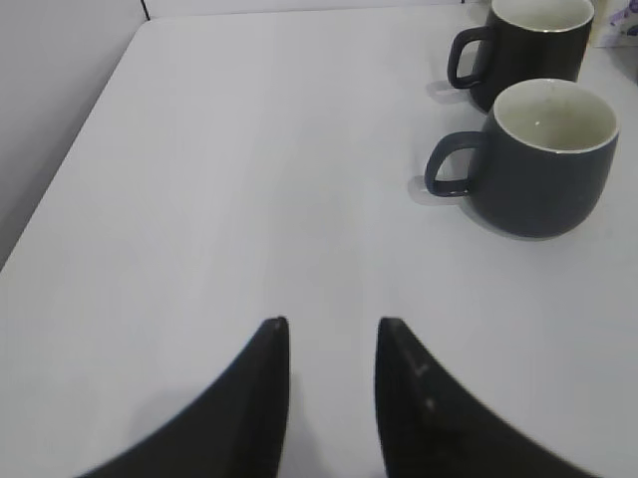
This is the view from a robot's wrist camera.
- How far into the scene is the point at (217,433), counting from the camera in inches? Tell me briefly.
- About 2.8 inches from the camera.
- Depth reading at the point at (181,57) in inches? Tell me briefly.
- The point at (181,57) sits about 21.6 inches away.
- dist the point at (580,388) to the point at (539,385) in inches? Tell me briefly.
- ~0.9 inches
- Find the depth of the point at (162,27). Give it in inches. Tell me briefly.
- About 23.6 inches.
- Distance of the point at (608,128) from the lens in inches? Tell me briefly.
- Roughly 12.3 inches from the viewpoint.
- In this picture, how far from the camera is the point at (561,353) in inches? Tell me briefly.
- Roughly 11.5 inches from the viewpoint.
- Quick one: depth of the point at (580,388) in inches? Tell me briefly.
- I'd say 10.9 inches.
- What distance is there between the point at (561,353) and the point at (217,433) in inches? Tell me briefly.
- About 10.8 inches, straight-line.
